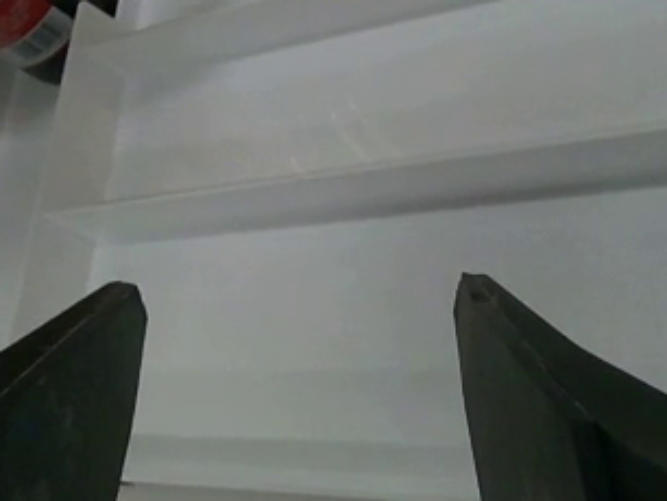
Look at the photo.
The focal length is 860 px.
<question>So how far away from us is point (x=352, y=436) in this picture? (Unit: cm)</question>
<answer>Looks like 29.1 cm.</answer>
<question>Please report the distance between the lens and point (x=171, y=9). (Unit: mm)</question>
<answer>About 401 mm.</answer>
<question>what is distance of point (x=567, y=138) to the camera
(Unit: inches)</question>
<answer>Around 9.9 in.</answer>
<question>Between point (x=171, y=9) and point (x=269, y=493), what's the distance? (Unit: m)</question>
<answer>Approximately 0.228 m.</answer>
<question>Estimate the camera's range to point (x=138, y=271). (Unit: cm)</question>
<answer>About 36.2 cm from the camera.</answer>
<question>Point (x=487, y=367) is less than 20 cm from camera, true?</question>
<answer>yes</answer>
